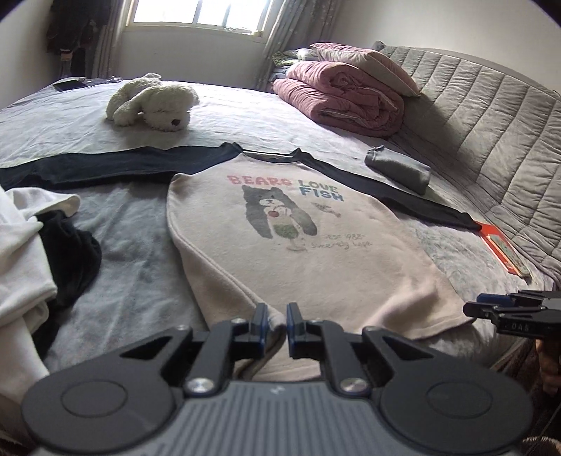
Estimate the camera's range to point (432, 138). About 96.1 centimeters
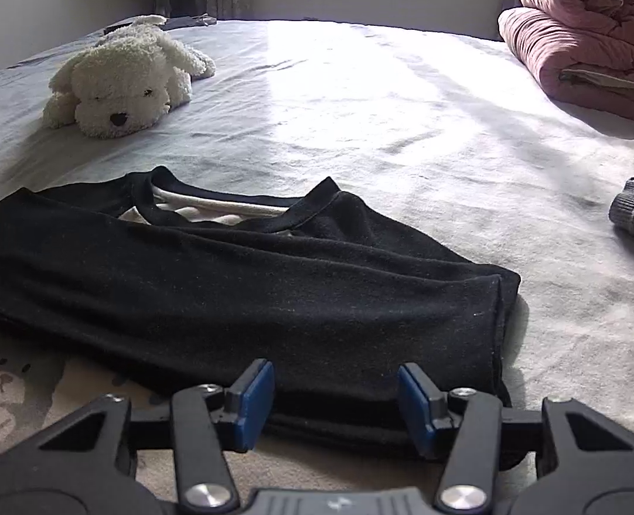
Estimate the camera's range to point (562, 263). About 26.5 centimeters
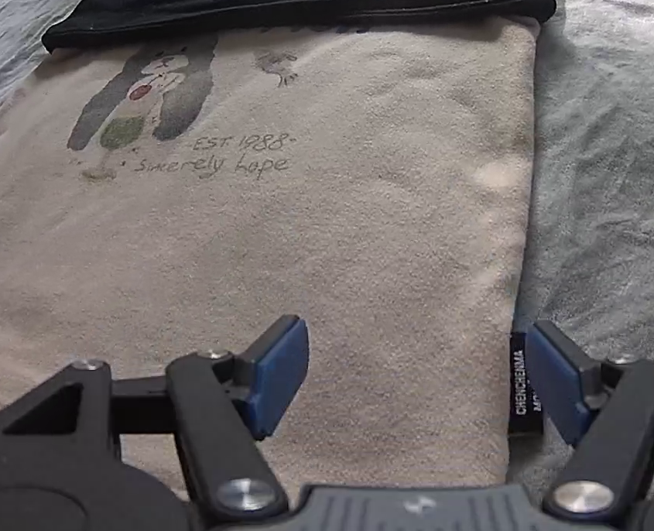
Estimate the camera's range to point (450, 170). About 24.2 centimeters
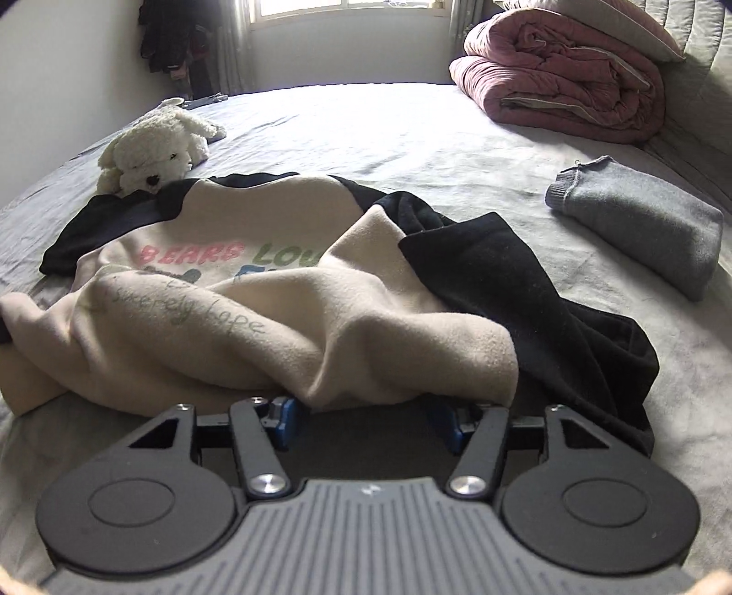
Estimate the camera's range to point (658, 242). About 22.2 centimeters
